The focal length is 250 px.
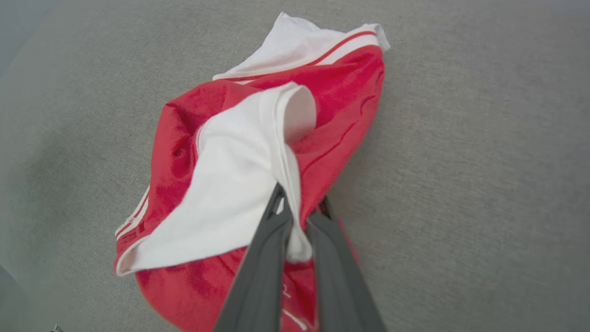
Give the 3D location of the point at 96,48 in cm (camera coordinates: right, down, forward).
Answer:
(-27.8, -16.4, 33.0)

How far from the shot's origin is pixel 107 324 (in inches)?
8.34

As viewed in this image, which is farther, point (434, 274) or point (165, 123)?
point (165, 123)

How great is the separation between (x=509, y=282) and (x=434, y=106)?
138 millimetres

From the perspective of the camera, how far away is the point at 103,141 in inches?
10.47

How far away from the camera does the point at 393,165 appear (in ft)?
0.628

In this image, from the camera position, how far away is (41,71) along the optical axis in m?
0.351

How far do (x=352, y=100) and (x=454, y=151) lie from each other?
0.092 meters

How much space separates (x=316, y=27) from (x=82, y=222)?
1.008 feet

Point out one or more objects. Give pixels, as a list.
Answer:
- white sleeve (235,190)

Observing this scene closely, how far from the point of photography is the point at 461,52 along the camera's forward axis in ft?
0.711

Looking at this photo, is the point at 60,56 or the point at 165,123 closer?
the point at 165,123

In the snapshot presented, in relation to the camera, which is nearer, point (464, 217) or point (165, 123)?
point (464, 217)

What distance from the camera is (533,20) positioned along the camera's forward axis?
221 millimetres

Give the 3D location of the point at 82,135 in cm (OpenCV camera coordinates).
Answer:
(-25.0, -3.6, 27.8)

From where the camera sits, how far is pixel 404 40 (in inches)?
9.14

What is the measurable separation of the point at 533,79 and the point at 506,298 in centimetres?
17.7

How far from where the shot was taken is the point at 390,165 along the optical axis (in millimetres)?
192
